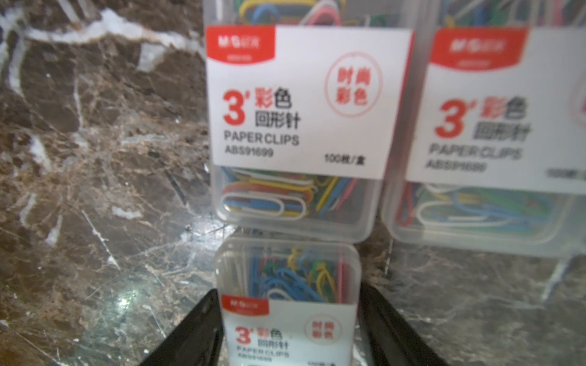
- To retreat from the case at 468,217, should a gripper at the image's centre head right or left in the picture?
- Left.
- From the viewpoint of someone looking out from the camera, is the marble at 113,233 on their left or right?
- Left.
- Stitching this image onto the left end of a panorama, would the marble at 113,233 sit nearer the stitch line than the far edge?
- No.
